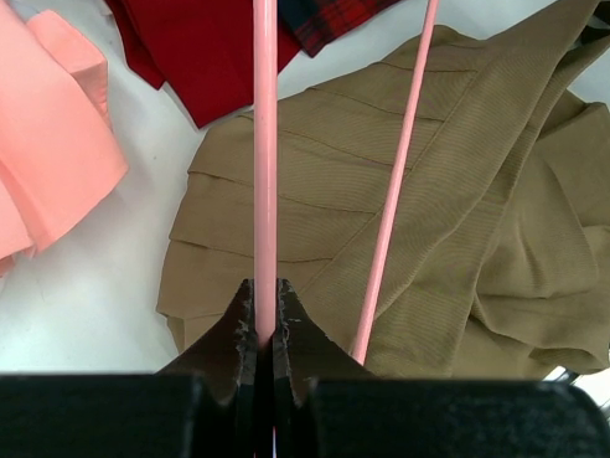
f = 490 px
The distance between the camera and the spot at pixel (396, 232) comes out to 25.5 centimetres.
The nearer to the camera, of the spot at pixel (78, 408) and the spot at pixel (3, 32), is the spot at pixel (78, 408).
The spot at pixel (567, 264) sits 30.7 centimetres from the camera.
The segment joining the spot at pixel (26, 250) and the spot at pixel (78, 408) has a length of 24.8 centimetres.
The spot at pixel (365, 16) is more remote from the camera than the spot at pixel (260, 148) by 28.1 centimetres.
